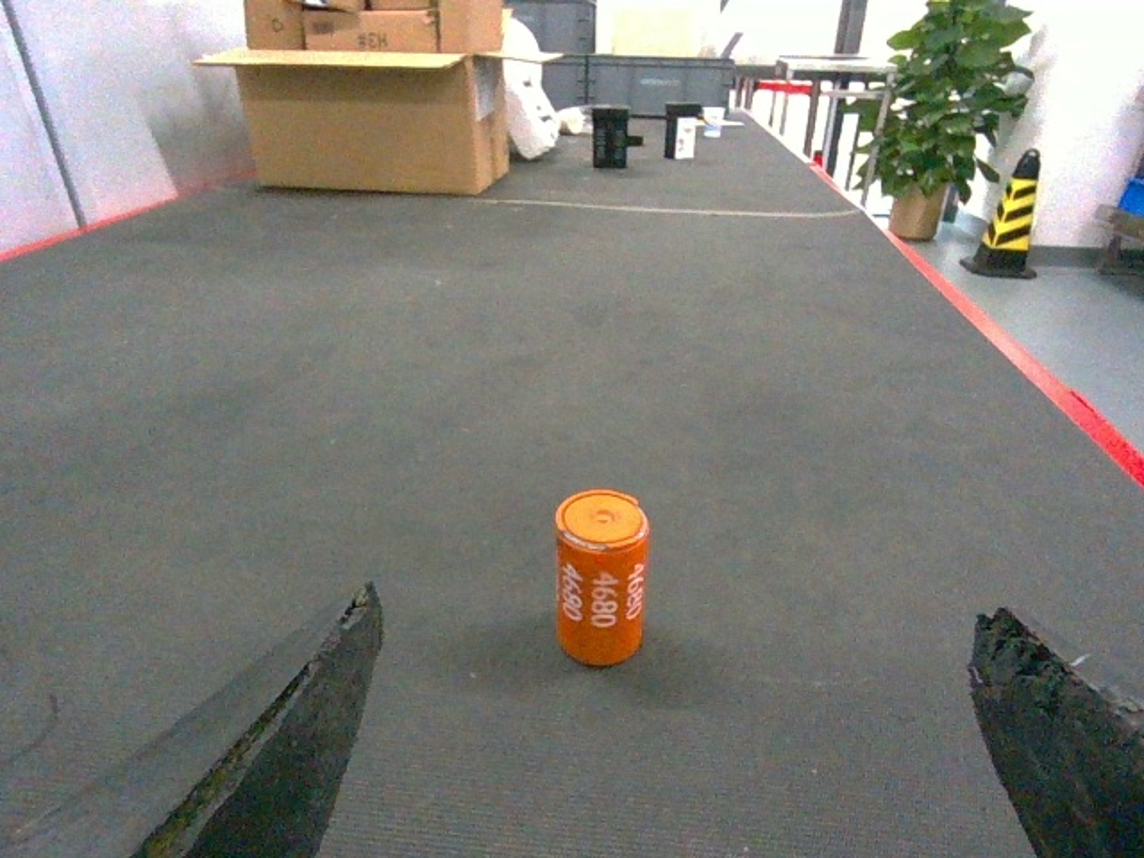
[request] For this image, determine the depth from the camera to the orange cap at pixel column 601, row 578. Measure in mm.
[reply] 336 millimeters
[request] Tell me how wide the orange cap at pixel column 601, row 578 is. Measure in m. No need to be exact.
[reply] 0.04 meters
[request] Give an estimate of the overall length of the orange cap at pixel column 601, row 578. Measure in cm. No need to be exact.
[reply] 9 centimeters
